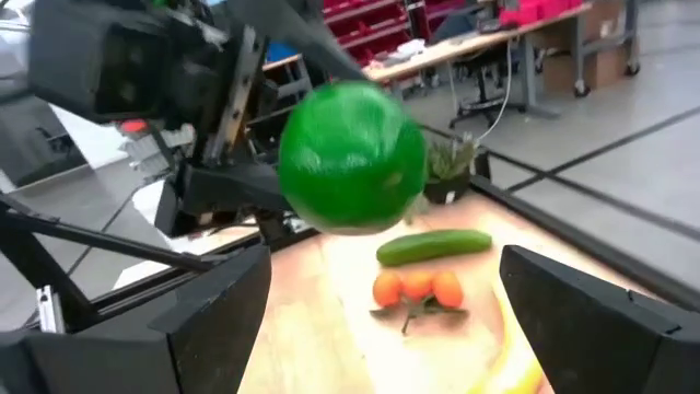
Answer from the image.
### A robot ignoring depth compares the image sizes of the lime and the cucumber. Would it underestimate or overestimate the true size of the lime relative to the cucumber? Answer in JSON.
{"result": "overestimate"}

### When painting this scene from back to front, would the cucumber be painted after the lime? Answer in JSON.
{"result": "no"}

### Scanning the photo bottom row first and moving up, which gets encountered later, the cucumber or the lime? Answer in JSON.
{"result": "the lime"}

